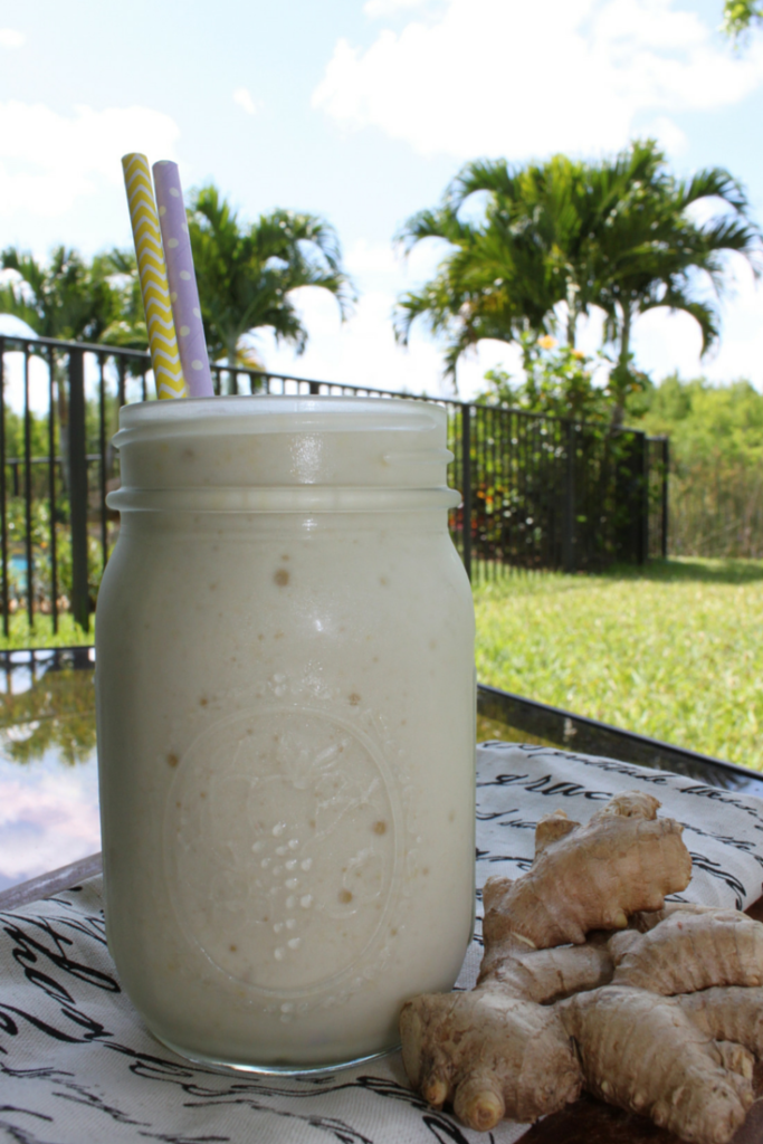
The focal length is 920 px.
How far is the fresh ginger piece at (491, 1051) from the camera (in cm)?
15.9
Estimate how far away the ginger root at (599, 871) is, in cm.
19.1
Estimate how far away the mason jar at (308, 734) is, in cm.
17.8
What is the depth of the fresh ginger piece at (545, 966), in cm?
18.3
